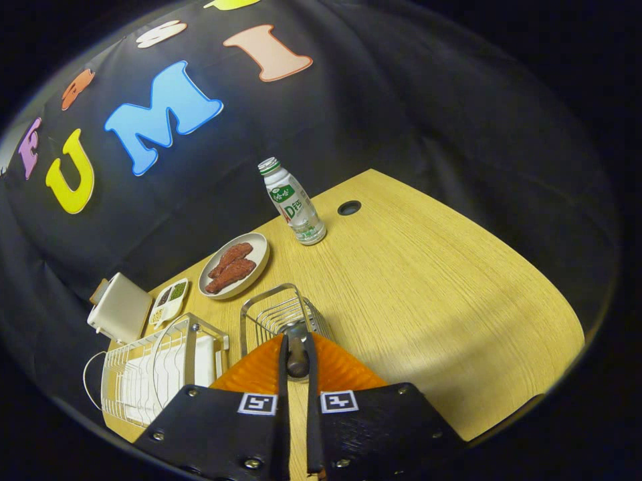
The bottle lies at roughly 36 centimeters from the camera.
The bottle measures 6 centimeters across.
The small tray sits 51 centimeters from the camera.
